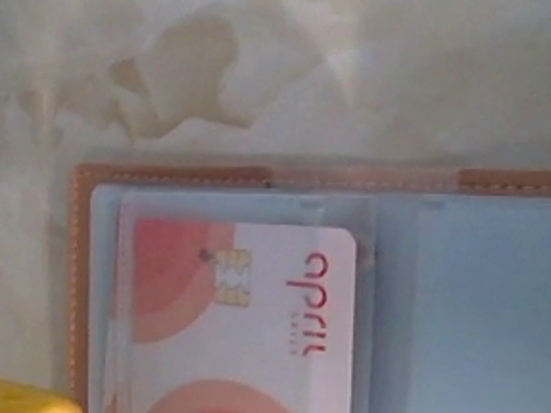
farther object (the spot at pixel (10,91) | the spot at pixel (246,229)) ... spot at pixel (10,91)
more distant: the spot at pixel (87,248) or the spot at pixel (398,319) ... spot at pixel (87,248)
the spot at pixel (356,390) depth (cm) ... 14
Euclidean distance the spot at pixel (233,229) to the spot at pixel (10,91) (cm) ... 10
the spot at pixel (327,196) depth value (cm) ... 15
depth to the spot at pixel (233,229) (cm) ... 15
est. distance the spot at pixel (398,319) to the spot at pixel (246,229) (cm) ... 4
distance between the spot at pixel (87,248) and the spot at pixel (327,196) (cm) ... 8
